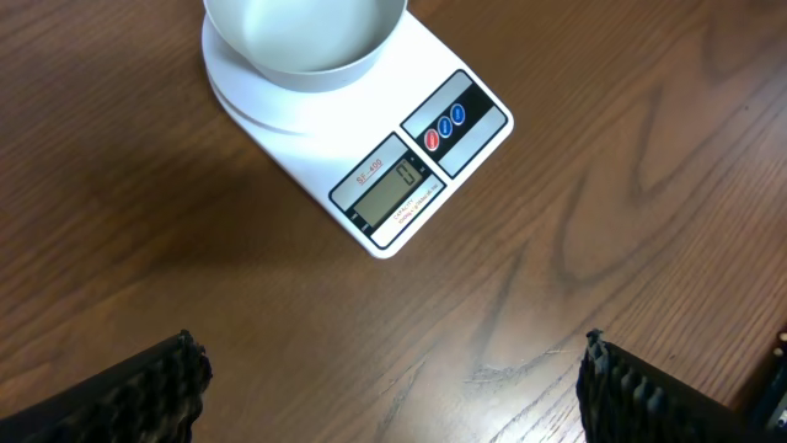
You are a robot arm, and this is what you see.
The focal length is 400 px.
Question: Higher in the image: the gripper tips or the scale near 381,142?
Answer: The scale near 381,142 is higher in the image.

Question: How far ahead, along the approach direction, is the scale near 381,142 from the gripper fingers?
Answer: The scale near 381,142: 0.209 m.

